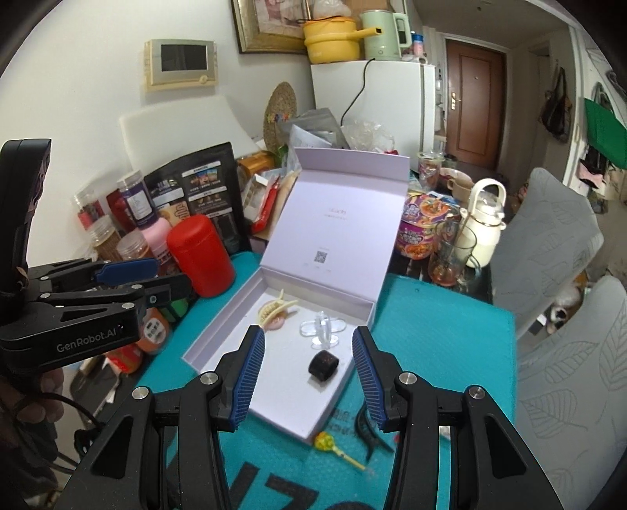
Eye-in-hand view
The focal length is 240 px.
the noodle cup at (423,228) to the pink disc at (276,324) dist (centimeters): 32.9
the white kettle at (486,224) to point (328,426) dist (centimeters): 45.5
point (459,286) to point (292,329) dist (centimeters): 34.5
